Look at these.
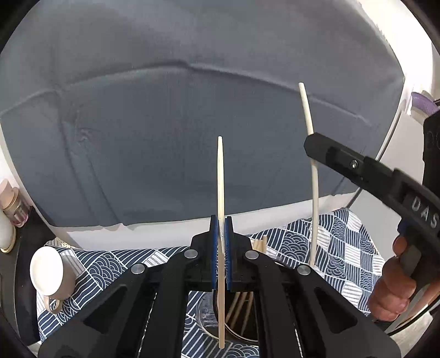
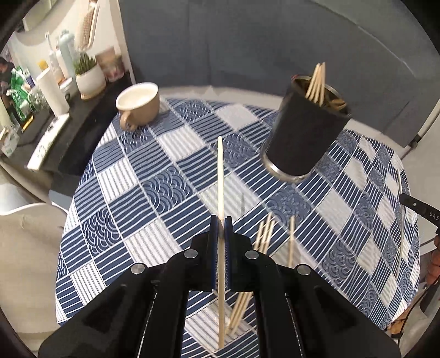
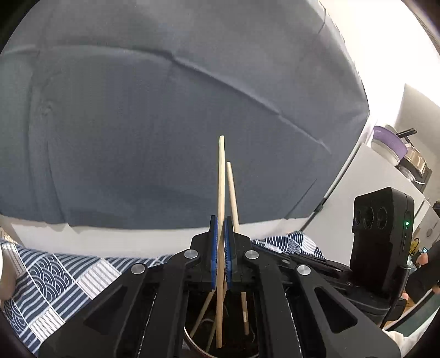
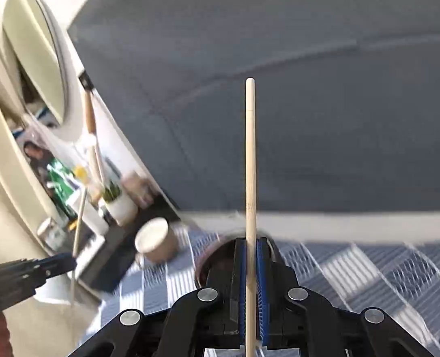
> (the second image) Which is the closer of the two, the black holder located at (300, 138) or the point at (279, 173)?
the black holder located at (300, 138)
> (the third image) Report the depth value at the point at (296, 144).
36.7cm
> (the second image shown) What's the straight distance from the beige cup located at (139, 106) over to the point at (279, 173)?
29.9cm
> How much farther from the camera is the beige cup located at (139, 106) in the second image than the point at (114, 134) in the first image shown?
8.5cm
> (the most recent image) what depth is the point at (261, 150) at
43.8cm
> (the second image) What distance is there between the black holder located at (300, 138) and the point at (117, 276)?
34.6cm
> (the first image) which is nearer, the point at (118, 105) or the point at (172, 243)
the point at (118, 105)
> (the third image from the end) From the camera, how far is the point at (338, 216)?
26.8cm
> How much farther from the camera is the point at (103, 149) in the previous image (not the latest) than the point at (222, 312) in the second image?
8.3cm
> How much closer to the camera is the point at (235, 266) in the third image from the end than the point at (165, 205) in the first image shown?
25.4cm
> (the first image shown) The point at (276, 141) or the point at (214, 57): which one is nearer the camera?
the point at (214, 57)
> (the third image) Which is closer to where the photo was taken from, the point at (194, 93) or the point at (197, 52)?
the point at (197, 52)
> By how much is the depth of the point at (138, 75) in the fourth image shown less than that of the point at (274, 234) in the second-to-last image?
7.8cm
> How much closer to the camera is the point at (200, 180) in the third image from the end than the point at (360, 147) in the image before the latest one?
33.2cm
